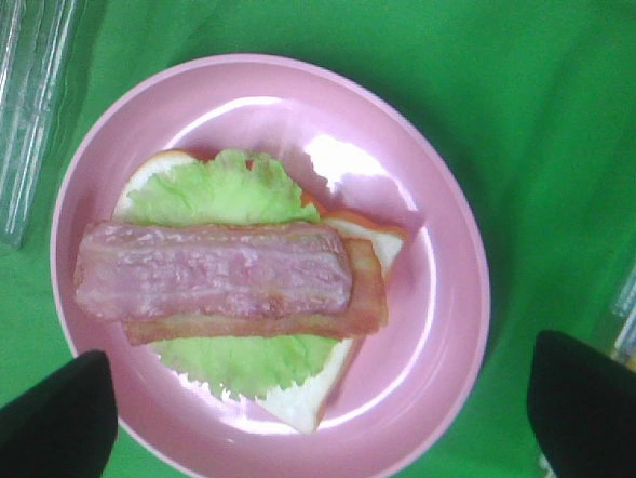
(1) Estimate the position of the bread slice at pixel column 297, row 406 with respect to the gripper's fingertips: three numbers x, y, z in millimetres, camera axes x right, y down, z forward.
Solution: (-6, 47, 133)
